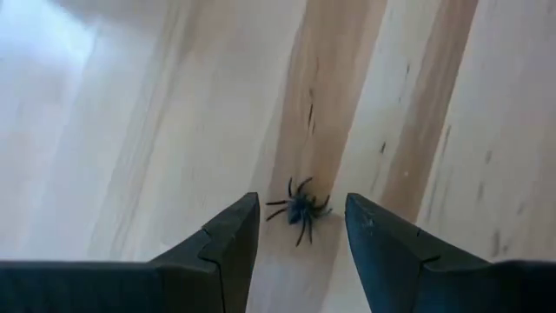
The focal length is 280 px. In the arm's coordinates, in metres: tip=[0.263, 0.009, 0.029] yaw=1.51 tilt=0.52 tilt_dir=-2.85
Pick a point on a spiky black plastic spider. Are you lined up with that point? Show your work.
Spiky black plastic spider: pixel (301, 208)
Where the gripper would land: (314, 205)
Error right in the image ≈ -0.007 m
Error up in the image ≈ -0.001 m
Image right, in the arm's axes = (cos(yaw), sin(yaw)) = (cos(1.51), sin(1.51)) = (0.061, 0.998)
Image up, in the arm's axes = (-sin(yaw), cos(yaw)) = (-0.998, 0.061)
Move = error right × image right + error up × image up = -0.007 × (0.061, 0.998) + (-0.001) × (-0.998, 0.061) = (0.001, -0.007) m
Goal = tip + move = (0.263, 0.009) + (0.001, -0.007) = (0.264, 0.002) m
Distance to move = √(0.001² + (-0.007)²) = 0.007 m
Lined up (within 0.02 m)? 0.007 < 0.02, so yes
